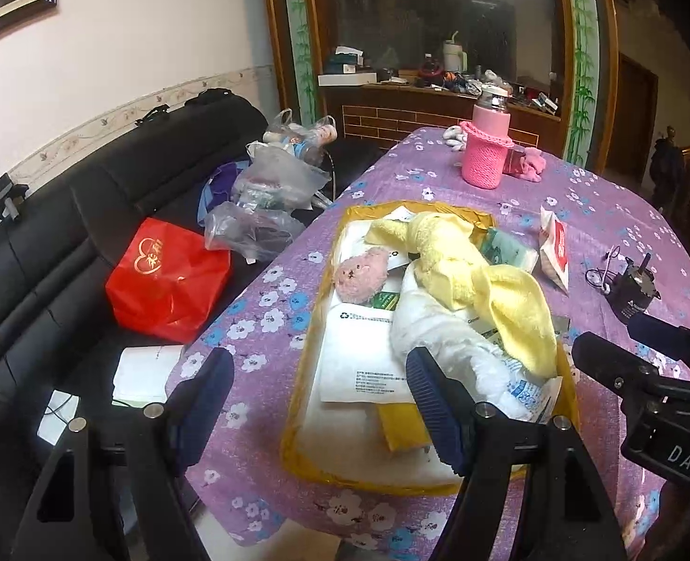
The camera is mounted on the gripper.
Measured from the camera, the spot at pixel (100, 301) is 0.625 m away.
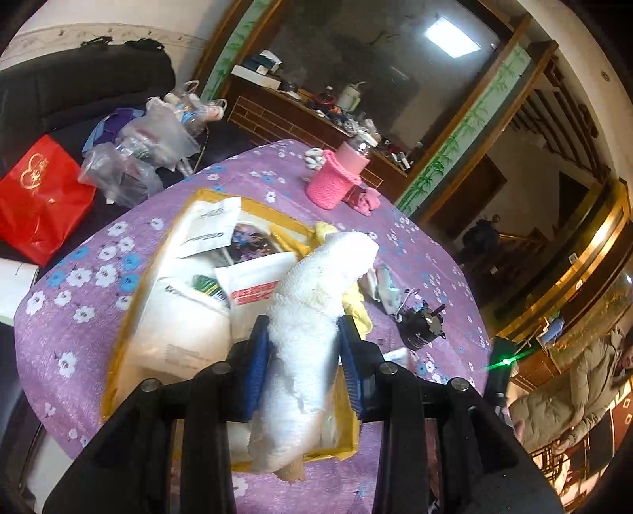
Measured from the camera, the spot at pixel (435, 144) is 1.149 m away.
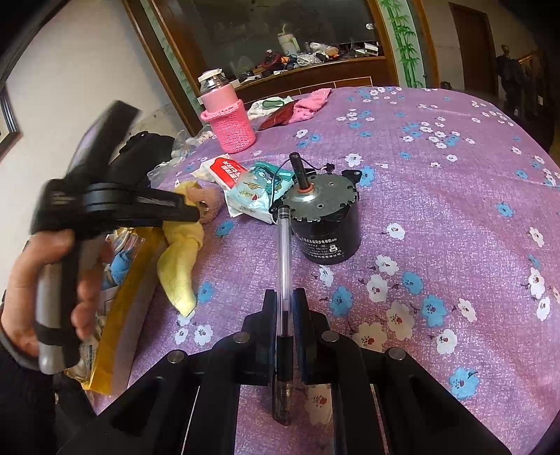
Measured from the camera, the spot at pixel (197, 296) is 0.195 m away.
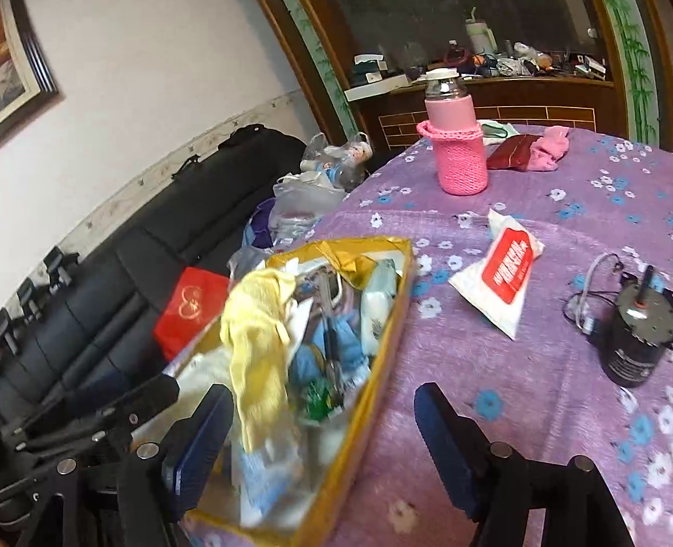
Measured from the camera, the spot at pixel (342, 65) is 1.275 m away.
